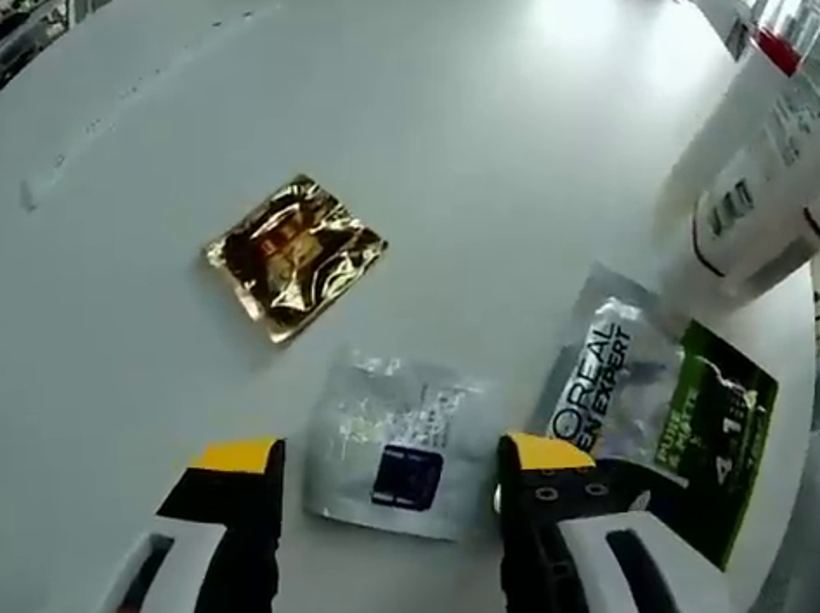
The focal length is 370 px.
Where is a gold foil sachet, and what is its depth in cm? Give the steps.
Location: (292, 253)
Endpoints: (240, 301), (345, 206)
Apparent size = √((345 − 240)² + (301 − 206)²) = 142 px
True size ≈ 6.5 cm
Distance = focal length × true size ÷ apparent size = 370 × 6.5 ÷ 142 = 16.9 cm
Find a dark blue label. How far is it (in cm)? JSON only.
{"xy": [408, 480], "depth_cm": 11.6}
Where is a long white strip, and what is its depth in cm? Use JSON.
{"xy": [134, 96], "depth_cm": 23.5}
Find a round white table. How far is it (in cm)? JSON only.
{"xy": [75, 307], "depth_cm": 14.9}
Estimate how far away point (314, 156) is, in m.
0.186
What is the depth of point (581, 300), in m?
0.146
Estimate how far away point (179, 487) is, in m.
0.072
